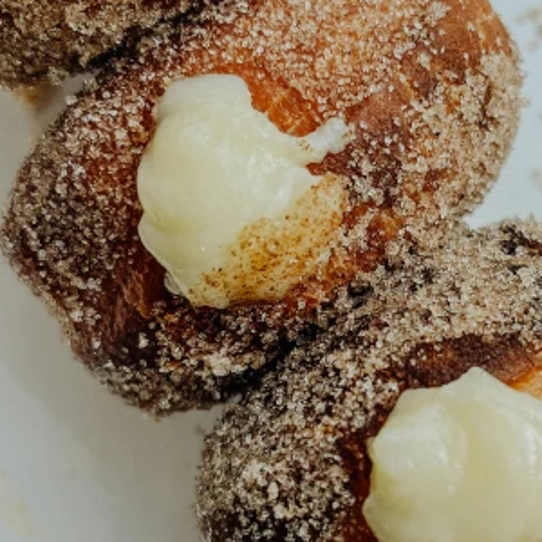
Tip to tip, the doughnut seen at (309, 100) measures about 3 inches.
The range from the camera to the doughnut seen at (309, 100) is 10 inches.
